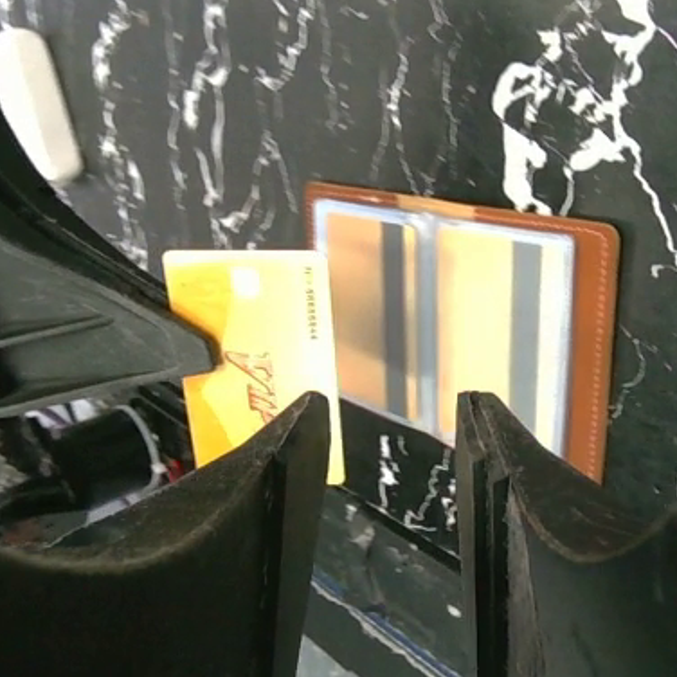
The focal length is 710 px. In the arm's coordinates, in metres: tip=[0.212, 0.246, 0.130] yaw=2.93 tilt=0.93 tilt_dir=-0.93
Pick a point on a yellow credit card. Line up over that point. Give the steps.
Yellow credit card: at (261, 303)
Where the gripper would land: (652, 297)
Gap right in the image ≈ -0.088 m
Gap up in the image ≈ -0.004 m
Image right, in the arm's axes = (cos(yaw), sin(yaw)) = (cos(2.93), sin(2.93)) = (-0.978, 0.210)
Image up, in the arm's axes = (-sin(yaw), cos(yaw)) = (-0.210, -0.978)
Move = gap right × image right + gap up × image up = -0.088 × (-0.978, 0.210) + (-0.004) × (-0.210, -0.978) = (0.087, -0.015) m
New position = tip + move = (0.212, 0.246) + (0.087, -0.015) = (0.299, 0.231) m
Distance to move = √(0.087² + (-0.015)²) = 0.088 m
Lined up before the move (within 0.02 m)? 0.088 ≥ 0.02, so no
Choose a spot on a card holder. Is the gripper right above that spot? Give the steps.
Card holder: at (458, 297)
Where the gripper would land: (652, 297)
Gap right in the image ≈ -0.073 m
Gap up in the image ≈ -0.014 m
Image right, in the arm's axes = (cos(yaw), sin(yaw)) = (cos(2.93), sin(2.93)) = (-0.978, 0.210)
Image up, in the arm's axes = (-sin(yaw), cos(yaw)) = (-0.210, -0.978)
Move = gap right × image right + gap up × image up = -0.073 × (-0.978, 0.210) + (-0.014) × (-0.210, -0.978) = (0.074, -0.002) m
New position = tip + move = (0.212, 0.246) + (0.074, -0.002) = (0.286, 0.244) m
Distance to move = √(0.074² + (-0.002)²) = 0.074 m
Lined up (within 0.02 m)? 0.074 ≥ 0.02, so no
